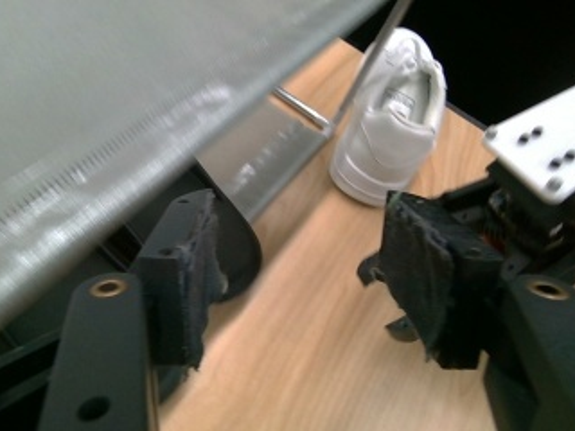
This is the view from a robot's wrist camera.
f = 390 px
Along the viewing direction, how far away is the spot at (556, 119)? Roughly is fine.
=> ~9 inches
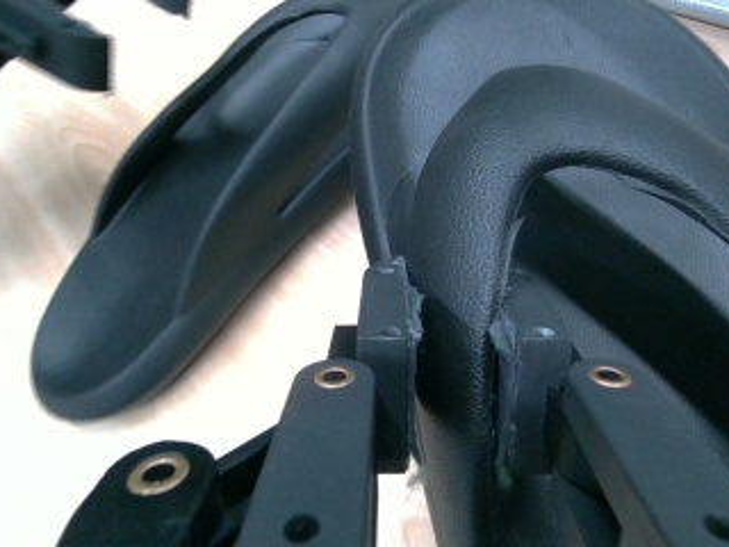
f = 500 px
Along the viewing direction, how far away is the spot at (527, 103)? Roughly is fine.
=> ~4 inches
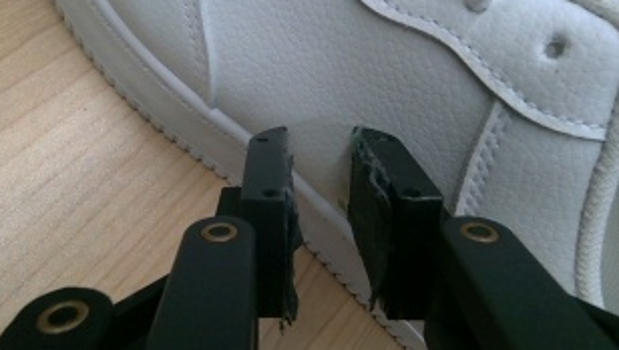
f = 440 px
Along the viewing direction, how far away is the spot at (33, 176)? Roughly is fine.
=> ~5 inches
